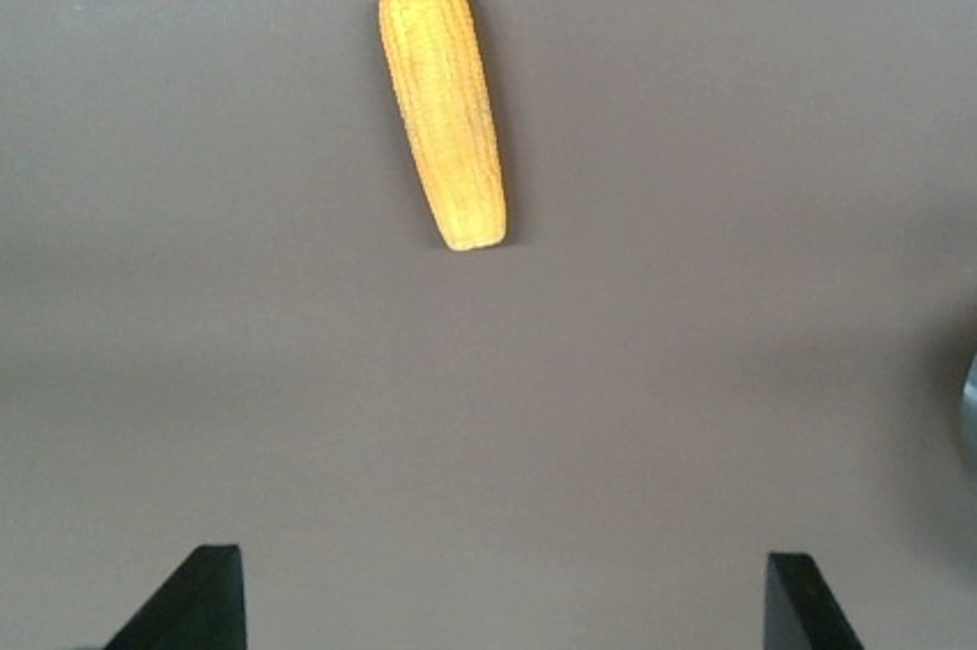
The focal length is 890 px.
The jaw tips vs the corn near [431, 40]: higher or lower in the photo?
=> Lower.
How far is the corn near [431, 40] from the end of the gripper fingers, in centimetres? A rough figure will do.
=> ~37 cm.
